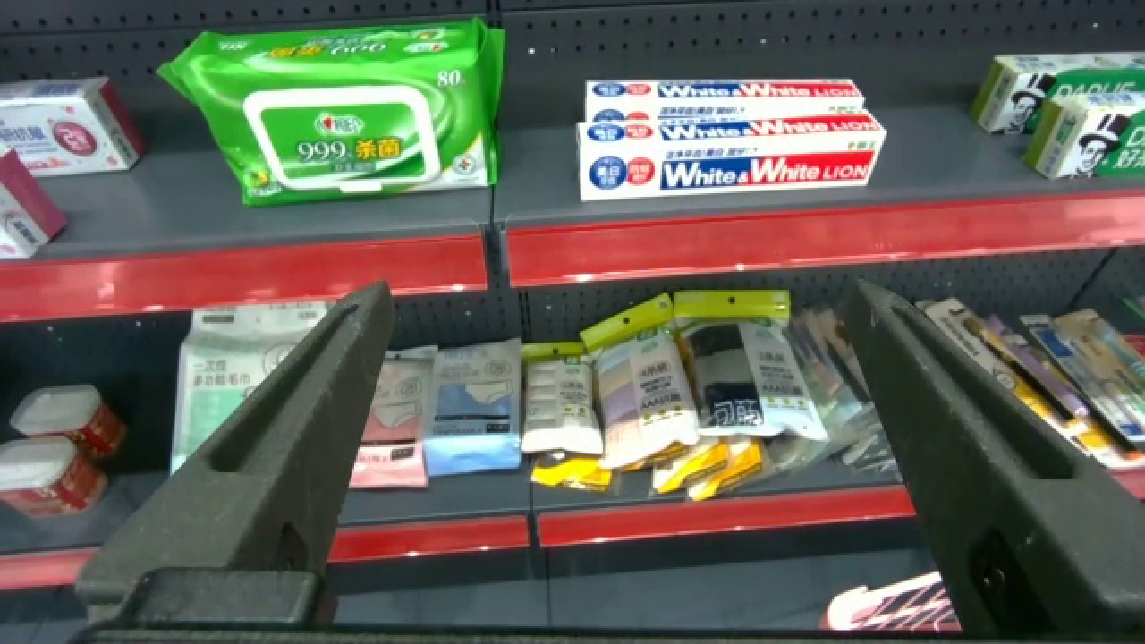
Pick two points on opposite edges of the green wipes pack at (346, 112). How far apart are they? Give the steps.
Physical size: about 18.1 cm
Edges: (207, 120), (496, 104)
Size in the image = sqrt((496 - 207)^2 + (120 - 104)^2) = 289 px
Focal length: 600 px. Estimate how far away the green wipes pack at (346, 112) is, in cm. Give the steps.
Depth = focal length * physical size / size in the image = 600 * 18.1 / 289 = 37.6 cm
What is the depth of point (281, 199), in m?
0.414
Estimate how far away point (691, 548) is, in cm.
97.0
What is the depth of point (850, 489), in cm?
66.5
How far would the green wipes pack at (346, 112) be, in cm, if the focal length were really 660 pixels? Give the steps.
Depth = focal length * physical size / size in the image = 660 * 18.1 / 289 = 41.3 cm
